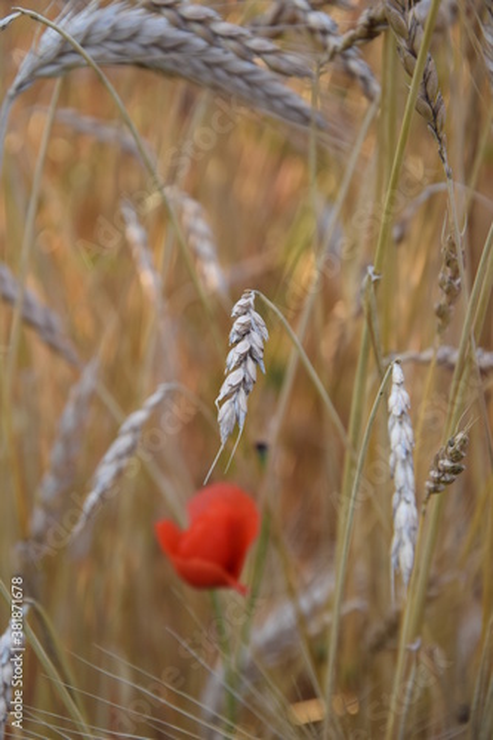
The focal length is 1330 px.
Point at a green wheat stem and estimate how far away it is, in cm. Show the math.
Pixel: (345, 551)
Endpoints: (324, 734), (390, 364)
Size in the image = √((390 − 324)² + (734 − 364)²) = 376 px
True size ≈ 15.7 cm
Distance from the camera = focal length × true size / size in the image = 1330 × 15.7 / 376 = 55.5 cm
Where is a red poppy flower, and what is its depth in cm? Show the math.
Pixel: (212, 537)
Endpoints: (188, 582), (237, 487)
Size in the image = √((237 − 188)² + (582 − 487)²) = 107 px
True size ≈ 5.1 cm
Distance from the camera = focal length × true size / size in the image = 1330 × 5.1 / 107 = 63.4 cm
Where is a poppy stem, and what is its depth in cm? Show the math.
Pixel: (227, 663)
Endpoints: (215, 589), (233, 734)
Size in the image = √((233 − 215)² + (734 − 589)²) = 146 px
True size ≈ 7.2 cm
Distance from the camera = focal length × true size / size in the image = 1330 × 7.2 / 146 = 65.6 cm
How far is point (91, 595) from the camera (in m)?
0.79
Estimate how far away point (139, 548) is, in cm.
83.3
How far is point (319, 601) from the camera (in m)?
0.75
